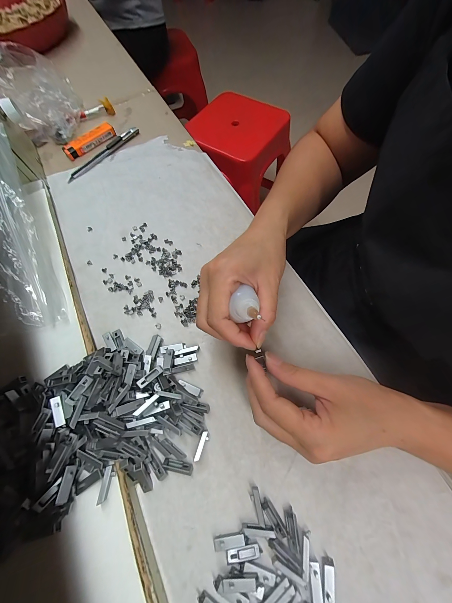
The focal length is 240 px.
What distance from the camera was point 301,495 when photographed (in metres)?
0.189

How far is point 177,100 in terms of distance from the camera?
53.10 inches

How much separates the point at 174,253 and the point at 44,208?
18.0 centimetres

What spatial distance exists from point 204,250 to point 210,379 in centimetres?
14.6

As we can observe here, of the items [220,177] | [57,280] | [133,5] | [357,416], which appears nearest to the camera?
[357,416]

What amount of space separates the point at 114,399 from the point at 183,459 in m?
0.077

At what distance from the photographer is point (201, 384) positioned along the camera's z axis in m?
0.227

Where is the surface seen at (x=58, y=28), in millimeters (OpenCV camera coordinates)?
(-302, -491, 427)

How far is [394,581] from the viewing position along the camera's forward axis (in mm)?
167

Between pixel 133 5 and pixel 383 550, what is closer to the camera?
pixel 383 550

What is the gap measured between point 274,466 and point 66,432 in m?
0.169

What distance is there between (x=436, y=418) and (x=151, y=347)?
0.760 feet

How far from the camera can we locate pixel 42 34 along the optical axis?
1.385ft

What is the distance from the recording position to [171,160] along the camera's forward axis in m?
0.343

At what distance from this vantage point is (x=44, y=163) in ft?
1.188

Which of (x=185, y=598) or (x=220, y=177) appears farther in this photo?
(x=220, y=177)

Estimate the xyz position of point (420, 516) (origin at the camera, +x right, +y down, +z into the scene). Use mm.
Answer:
(147, 163, 179)

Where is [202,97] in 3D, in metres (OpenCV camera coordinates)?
(-0.103, -0.913, 1.060)

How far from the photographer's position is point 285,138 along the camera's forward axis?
790 millimetres

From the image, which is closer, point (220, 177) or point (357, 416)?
point (357, 416)

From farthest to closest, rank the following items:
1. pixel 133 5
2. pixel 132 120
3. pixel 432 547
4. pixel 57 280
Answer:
pixel 133 5
pixel 132 120
pixel 57 280
pixel 432 547

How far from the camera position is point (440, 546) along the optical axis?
0.173 meters

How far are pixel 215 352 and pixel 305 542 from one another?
15.6cm
